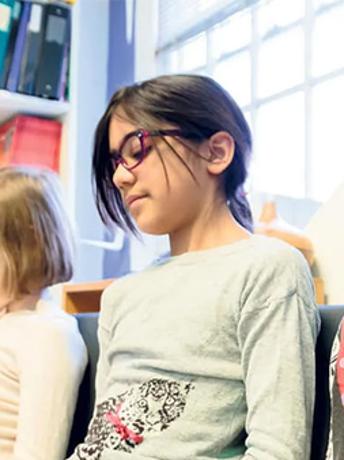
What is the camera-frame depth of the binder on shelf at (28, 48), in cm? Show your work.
Opposite edges: (39, 2), (25, 94)
Real size parallel to the image plane ≈ 28.1 cm
Size in pixels = sqrt((39 - 25)^2 + (94 - 2)^2) = 93 px
Focal length ≈ 740 px
Depth = focal length * real size / size in pixels = 740 * 28.1 / 93 = 223.6 cm
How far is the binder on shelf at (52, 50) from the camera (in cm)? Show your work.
Opposite edges: (59, 2), (47, 98)
Real size parallel to the image plane ≈ 29.7 cm
Size in pixels = sqrt((59 - 47)^2 + (98 - 2)^2) = 97 px
Depth = focal length * real size / size in pixels = 740 * 29.7 / 97 = 226.6 cm
